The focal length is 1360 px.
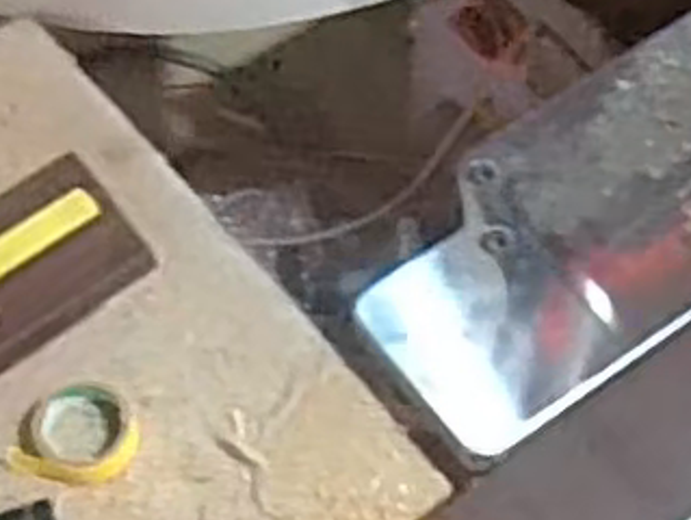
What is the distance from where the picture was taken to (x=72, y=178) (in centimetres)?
63.0

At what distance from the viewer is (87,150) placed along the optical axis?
712mm

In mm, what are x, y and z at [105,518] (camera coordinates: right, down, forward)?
(-110, 118, 620)

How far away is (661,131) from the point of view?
0.696m

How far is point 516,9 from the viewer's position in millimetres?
1261

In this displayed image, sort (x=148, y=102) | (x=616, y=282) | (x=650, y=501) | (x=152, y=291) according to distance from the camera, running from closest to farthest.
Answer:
(x=650, y=501) → (x=152, y=291) → (x=616, y=282) → (x=148, y=102)

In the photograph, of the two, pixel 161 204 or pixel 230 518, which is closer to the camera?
pixel 230 518

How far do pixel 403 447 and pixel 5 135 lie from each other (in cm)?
27.4

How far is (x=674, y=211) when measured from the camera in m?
0.675

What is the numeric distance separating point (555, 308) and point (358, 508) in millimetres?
470

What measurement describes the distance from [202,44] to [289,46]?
128 millimetres

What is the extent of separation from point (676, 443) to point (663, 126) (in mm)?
175

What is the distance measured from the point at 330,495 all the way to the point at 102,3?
1.039 feet

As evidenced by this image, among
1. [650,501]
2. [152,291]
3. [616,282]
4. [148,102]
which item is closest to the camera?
[650,501]

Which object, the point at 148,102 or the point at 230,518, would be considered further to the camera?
the point at 148,102

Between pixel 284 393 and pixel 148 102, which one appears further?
pixel 148 102

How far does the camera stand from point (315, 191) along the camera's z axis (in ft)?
5.508

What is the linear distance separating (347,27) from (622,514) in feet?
4.463

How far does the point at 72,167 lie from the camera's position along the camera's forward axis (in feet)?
2.076

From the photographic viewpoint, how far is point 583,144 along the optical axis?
68.4cm

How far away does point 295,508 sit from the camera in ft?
2.028

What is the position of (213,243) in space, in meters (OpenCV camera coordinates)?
(-0.067, -0.008, 0.686)

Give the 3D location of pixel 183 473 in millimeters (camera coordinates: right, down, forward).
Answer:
(-75, 99, 629)
